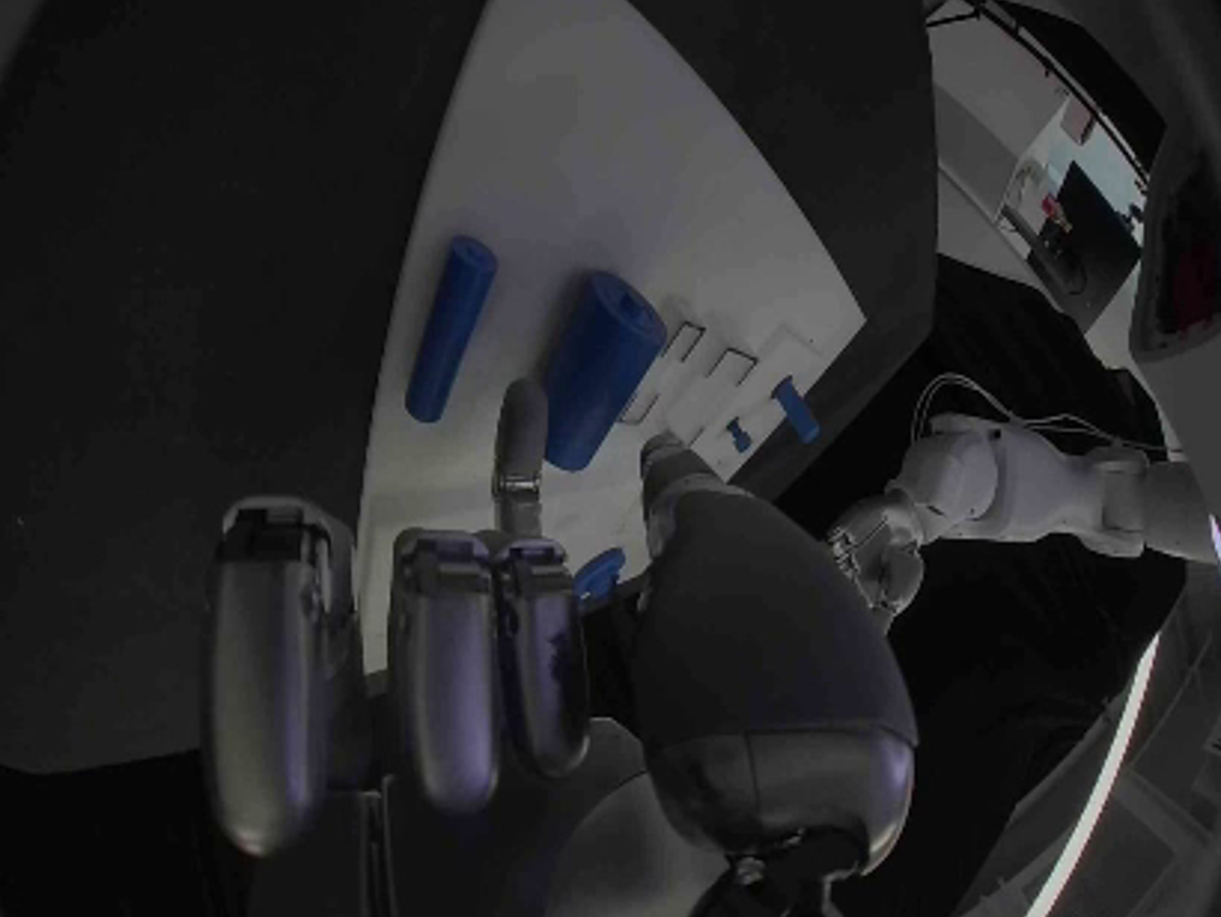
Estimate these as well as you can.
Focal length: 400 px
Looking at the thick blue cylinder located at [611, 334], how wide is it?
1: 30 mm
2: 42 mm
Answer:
1
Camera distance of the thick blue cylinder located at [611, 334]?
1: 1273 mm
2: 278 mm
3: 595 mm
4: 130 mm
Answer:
4
